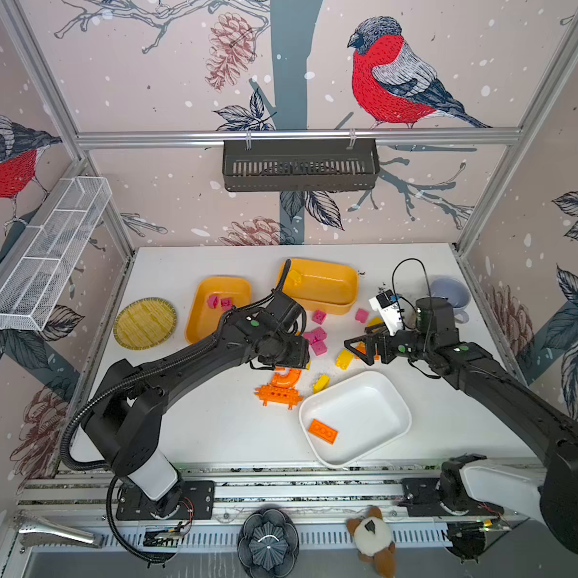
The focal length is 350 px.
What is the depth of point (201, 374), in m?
0.520
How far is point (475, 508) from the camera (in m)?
0.728
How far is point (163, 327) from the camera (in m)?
1.030
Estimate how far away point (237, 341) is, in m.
0.571
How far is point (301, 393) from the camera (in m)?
0.902
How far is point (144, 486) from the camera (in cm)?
57.4
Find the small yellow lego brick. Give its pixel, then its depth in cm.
(321, 383), 90.1 cm
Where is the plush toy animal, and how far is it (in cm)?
(372, 534), 67.7 cm
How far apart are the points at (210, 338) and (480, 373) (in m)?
0.438
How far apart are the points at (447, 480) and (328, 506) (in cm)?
24.8
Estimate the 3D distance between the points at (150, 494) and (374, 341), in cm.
50.3
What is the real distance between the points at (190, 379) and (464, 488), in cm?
53.8
